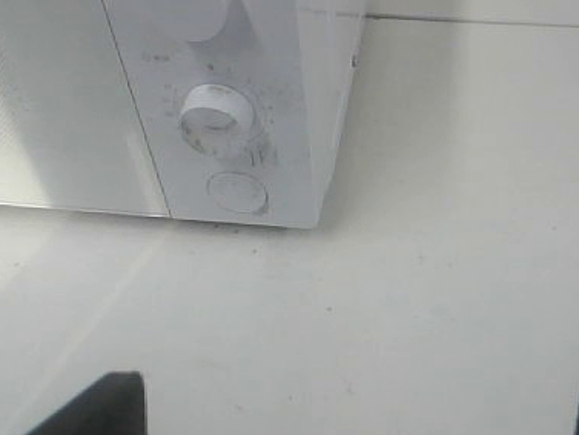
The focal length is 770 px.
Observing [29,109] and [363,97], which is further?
[363,97]

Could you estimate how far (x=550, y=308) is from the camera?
0.437 meters

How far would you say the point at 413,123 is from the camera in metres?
0.551

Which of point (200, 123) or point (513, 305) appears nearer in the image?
point (200, 123)

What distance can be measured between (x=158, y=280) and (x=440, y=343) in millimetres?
175

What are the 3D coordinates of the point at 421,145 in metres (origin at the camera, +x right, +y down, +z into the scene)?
(0.093, -0.051, 0.536)

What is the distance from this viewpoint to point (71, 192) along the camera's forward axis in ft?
1.593

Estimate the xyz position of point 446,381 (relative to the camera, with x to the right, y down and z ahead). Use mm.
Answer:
(86, 90, 413)

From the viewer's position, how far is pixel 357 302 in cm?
45.3

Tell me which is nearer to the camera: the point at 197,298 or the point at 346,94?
the point at 197,298

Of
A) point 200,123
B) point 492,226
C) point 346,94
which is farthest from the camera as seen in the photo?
point 346,94

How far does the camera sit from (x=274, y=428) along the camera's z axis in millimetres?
407

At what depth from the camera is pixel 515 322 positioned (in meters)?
0.434

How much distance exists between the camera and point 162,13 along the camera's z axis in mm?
346

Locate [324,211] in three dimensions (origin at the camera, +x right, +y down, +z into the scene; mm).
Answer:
(23, -4, 503)

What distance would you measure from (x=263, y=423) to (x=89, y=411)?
0.318 meters

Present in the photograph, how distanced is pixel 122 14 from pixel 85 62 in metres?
0.041

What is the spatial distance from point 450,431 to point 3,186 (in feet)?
1.000

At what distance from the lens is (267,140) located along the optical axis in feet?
1.369

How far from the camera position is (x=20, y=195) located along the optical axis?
497mm

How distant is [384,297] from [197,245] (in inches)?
4.93

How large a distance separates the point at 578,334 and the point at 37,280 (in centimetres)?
32.4

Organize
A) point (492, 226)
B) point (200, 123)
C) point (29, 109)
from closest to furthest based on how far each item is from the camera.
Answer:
point (200, 123) < point (29, 109) < point (492, 226)
